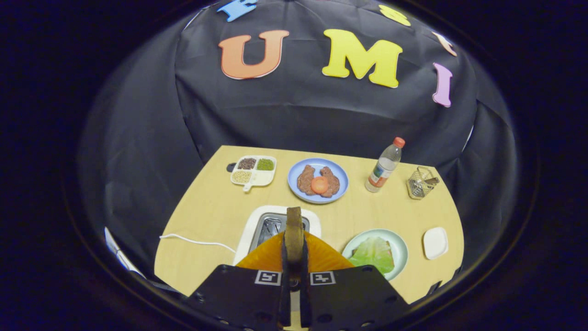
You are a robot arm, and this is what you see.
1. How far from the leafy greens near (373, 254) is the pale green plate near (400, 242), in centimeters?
Roughly 10.4 centimeters.
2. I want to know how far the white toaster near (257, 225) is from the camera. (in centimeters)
About 21.4 centimeters from the camera.
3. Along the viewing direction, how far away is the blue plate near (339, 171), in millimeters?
The depth is 532 millimeters.
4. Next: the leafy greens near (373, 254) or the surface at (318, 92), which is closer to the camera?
Going with the leafy greens near (373, 254).
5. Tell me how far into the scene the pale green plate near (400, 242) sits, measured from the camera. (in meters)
It's about 0.289 meters away.
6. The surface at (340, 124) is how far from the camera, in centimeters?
Depth: 65.9 centimeters.
